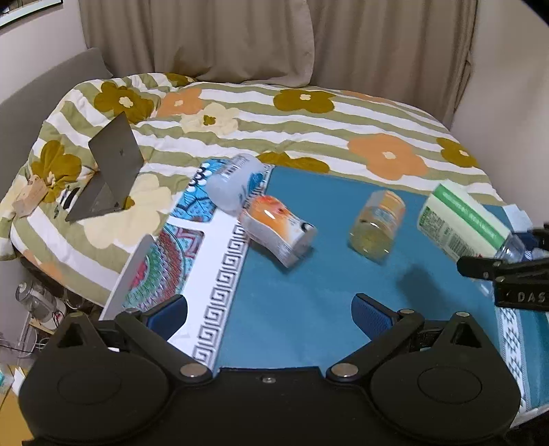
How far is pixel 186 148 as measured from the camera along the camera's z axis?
0.810 meters

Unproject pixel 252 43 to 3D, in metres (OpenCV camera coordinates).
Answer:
(-0.093, -1.030, 1.060)

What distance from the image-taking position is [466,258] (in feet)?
0.484

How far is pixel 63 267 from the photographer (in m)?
0.597

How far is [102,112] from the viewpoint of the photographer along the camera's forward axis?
834 millimetres

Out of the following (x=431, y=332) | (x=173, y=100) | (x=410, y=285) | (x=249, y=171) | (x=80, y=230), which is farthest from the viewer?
(x=173, y=100)

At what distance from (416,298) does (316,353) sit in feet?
0.503

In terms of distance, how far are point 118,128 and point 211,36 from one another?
92.7cm

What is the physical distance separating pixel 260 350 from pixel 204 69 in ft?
5.224

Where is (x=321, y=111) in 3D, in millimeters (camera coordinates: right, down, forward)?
(212, -520, 943)

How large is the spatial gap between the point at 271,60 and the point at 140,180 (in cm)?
96.4

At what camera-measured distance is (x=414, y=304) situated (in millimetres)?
286

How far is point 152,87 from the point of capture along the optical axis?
1.122 m

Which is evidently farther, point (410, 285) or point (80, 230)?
point (80, 230)

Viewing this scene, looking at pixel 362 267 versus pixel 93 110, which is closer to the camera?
pixel 362 267

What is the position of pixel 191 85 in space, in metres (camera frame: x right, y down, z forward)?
(-0.413, -0.804, 1.131)

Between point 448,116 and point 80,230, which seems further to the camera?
point 448,116

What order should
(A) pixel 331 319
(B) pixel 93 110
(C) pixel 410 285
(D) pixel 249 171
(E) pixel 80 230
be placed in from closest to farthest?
(A) pixel 331 319 → (C) pixel 410 285 → (D) pixel 249 171 → (E) pixel 80 230 → (B) pixel 93 110

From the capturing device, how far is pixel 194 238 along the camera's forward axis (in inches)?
13.61

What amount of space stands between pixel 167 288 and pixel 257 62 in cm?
133.0

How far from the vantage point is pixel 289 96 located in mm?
1014

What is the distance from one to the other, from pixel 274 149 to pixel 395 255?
0.596 m

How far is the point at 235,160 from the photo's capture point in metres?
0.361
